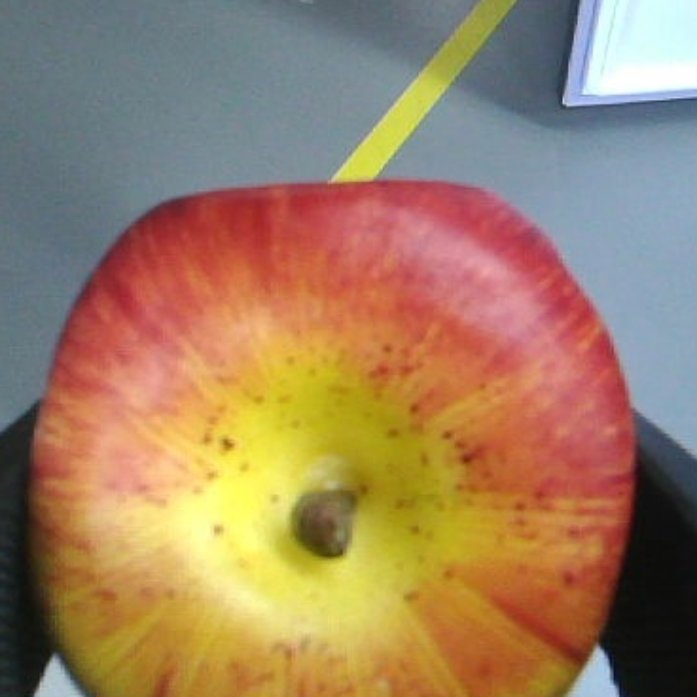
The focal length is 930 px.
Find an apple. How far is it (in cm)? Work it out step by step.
Position in the image: (332, 493)
Opposite edges: (33, 451), (633, 451)
Apparent span = 633 − 33 = 600 px
Actual span ≈ 6.4 cm
Distance from the camera = focal length × actual span / apparent span = 930 × 6.4 / 600 = 9.9 cm
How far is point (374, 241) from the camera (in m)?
0.115
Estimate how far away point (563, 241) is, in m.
1.315
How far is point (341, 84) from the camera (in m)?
1.506
